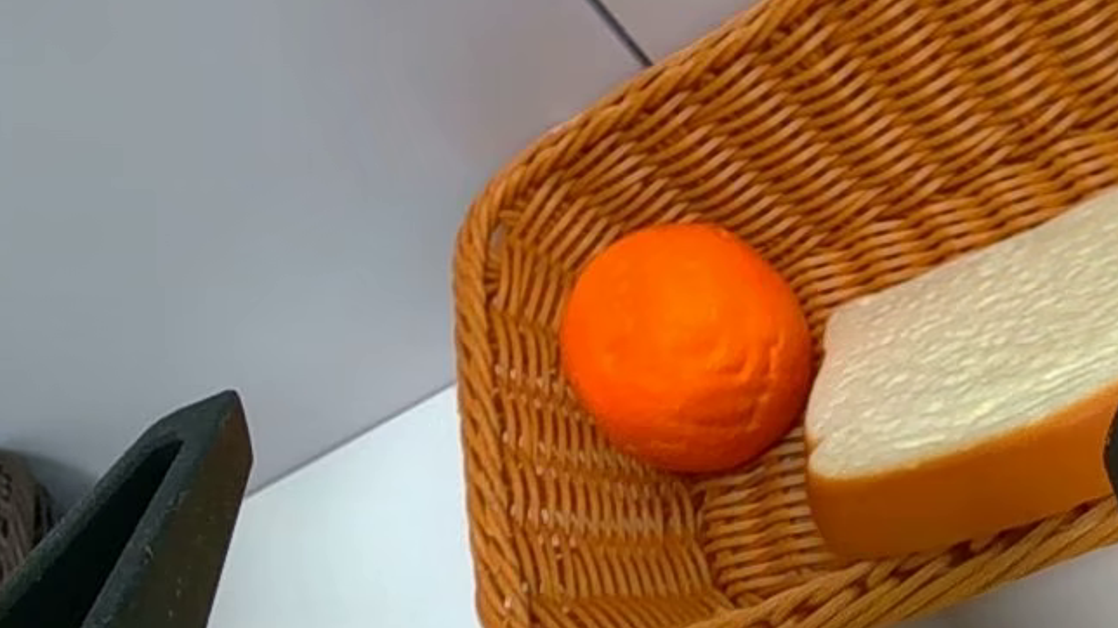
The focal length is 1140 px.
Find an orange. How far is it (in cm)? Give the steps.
Location: (686, 344)
Edges: (613, 244), (761, 451)
Apparent span = sqrt((761 - 613)^2 + (451 - 244)^2) = 254 px
Actual span: about 7.7 cm
Distance = focal length * actual span / apparent span = 1140 * 7.7 / 254 = 34.6 cm
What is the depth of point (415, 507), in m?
0.487
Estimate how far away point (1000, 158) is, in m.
0.360
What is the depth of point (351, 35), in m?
0.338
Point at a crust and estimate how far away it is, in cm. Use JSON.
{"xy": [934, 505], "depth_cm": 23.7}
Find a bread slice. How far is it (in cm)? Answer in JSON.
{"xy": [988, 358], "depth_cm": 25.8}
